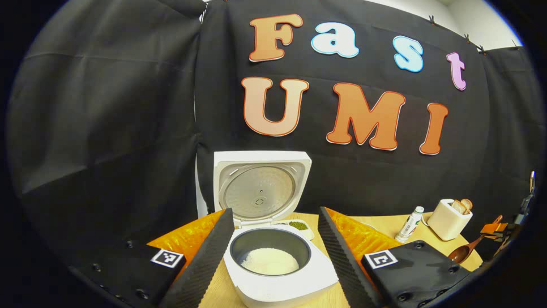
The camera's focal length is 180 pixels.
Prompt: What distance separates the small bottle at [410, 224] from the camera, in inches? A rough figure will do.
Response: 20in

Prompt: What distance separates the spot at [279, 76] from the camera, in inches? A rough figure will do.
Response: 31in

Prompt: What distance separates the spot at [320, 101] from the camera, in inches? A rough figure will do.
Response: 30in

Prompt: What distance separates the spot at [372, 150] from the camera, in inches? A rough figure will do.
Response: 30in

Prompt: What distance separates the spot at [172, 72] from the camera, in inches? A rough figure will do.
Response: 26in

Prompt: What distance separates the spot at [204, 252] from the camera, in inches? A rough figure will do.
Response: 3in

